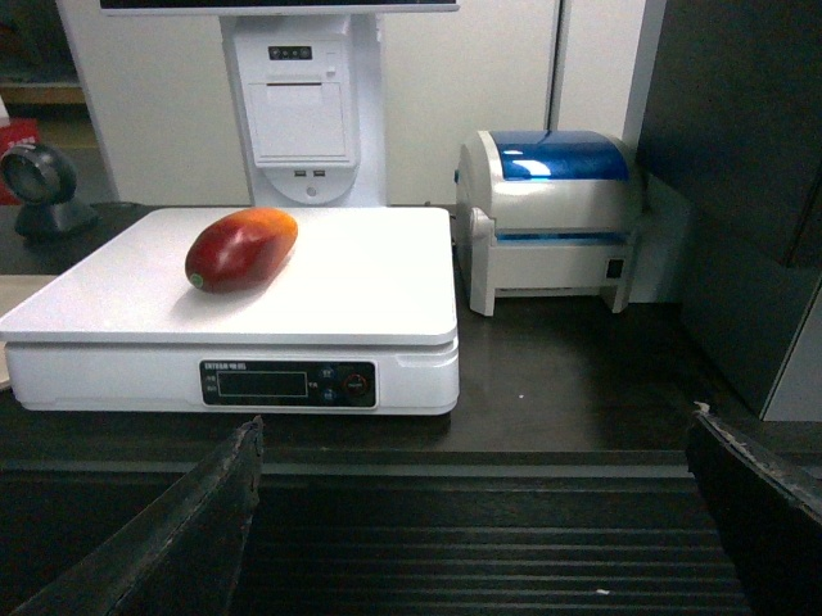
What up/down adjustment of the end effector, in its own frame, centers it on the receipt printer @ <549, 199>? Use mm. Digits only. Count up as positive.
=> -79
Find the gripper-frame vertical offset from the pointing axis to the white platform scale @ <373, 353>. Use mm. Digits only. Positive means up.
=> -139
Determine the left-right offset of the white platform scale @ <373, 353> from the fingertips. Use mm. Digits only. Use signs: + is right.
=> -48
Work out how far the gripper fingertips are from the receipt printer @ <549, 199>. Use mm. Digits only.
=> 435
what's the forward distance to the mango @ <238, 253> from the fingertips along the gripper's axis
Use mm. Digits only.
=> 288
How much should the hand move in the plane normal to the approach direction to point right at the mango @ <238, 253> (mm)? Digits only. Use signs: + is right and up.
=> -153, -83
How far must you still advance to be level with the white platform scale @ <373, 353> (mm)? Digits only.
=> 236
